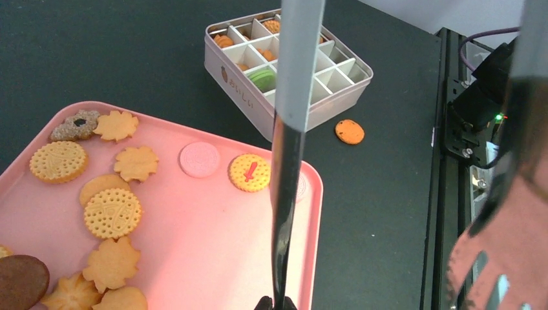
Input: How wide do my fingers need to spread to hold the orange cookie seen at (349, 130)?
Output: 4.1 centimetres
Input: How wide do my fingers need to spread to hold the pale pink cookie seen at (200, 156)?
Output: 4.3 centimetres
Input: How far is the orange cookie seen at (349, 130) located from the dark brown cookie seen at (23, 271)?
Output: 36.8 centimetres
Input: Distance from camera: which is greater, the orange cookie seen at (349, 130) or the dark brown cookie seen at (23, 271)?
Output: the orange cookie
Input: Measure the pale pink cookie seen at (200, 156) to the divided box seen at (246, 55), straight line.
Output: 15.9 centimetres
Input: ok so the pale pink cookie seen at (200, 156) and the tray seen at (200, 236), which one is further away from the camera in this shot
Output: the pale pink cookie
